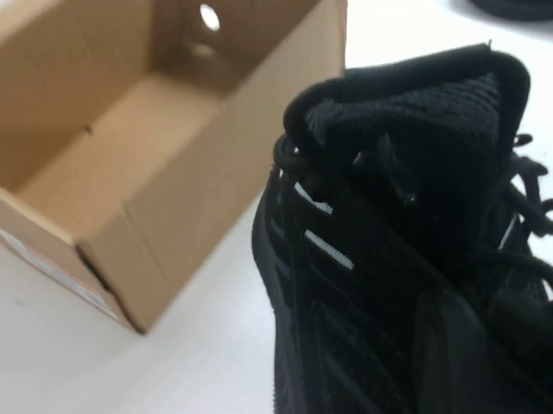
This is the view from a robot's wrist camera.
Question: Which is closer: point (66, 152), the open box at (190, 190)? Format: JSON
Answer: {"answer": "open box at (190, 190)"}

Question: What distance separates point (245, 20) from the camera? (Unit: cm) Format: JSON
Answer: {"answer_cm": 53.0}

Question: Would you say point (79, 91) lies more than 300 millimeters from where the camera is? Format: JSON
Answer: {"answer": true}

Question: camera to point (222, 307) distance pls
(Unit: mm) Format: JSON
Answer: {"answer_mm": 411}

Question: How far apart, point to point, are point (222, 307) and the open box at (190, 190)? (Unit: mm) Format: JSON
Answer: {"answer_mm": 102}

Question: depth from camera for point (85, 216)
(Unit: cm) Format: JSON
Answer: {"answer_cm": 47.5}

